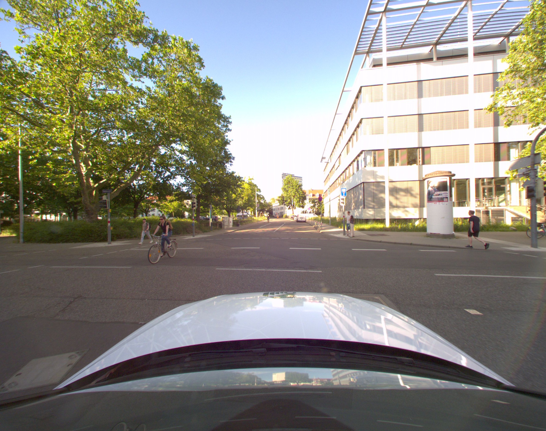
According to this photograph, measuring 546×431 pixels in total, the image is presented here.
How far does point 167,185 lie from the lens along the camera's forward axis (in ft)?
88.7

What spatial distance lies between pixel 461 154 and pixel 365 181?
10.6 metres

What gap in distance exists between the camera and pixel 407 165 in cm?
2321

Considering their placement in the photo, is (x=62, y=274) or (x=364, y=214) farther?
(x=364, y=214)

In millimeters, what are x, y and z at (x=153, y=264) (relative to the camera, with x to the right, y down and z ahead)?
(-4208, 1691, 6944)

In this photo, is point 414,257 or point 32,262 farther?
point 32,262

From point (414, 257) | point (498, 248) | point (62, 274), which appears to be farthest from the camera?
point (498, 248)

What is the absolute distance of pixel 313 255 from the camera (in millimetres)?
7893

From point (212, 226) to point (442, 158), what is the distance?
1085 inches

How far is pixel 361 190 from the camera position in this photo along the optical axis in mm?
25187

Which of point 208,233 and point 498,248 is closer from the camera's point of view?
point 498,248

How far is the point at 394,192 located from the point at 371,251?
18.0 metres

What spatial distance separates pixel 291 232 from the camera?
1921 centimetres

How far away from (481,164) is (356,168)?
12655mm

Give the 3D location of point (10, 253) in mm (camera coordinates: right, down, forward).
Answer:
(-15084, 2190, 11554)

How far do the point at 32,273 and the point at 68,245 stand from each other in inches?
375

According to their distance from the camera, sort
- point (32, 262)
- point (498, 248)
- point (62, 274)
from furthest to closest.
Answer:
1. point (498, 248)
2. point (32, 262)
3. point (62, 274)

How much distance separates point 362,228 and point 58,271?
739 inches

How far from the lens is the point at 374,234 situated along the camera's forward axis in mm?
15135

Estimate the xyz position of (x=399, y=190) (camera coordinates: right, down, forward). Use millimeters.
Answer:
(14080, -2632, 23418)

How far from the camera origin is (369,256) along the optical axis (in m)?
7.59

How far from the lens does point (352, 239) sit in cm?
1319

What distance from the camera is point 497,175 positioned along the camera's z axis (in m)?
22.0
